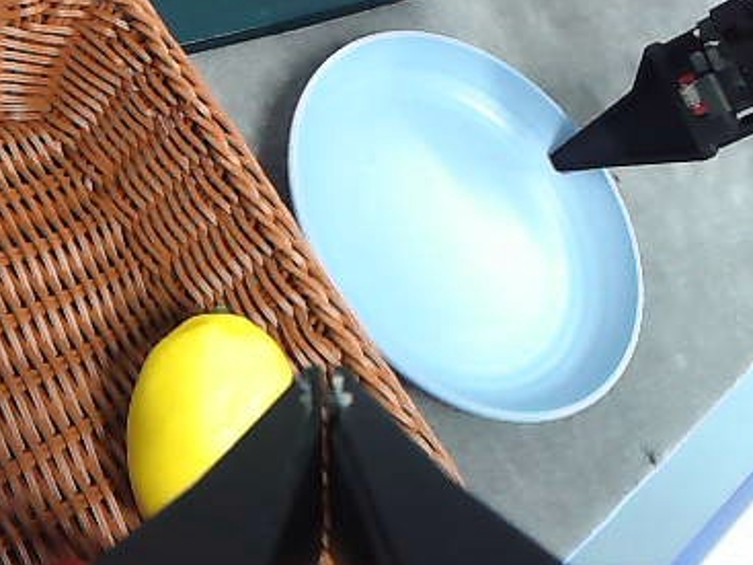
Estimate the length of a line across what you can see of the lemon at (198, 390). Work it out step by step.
True size: about 5.9 cm
Edges: (128, 462), (261, 328)
Size in the image = sqrt((261 - 128)^2 + (462 - 328)^2) = 189 px
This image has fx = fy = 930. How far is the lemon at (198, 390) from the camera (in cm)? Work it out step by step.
Distance from the camera = focal length * true size / size in the image = 930 * 5.9 / 189 = 29.0 cm
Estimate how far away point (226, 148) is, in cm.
33.6
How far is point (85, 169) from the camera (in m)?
0.364
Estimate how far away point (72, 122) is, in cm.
36.4
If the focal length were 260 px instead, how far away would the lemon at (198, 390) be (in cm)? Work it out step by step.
Distance from the camera = focal length * true size / size in the image = 260 * 5.9 / 189 = 8.1 cm
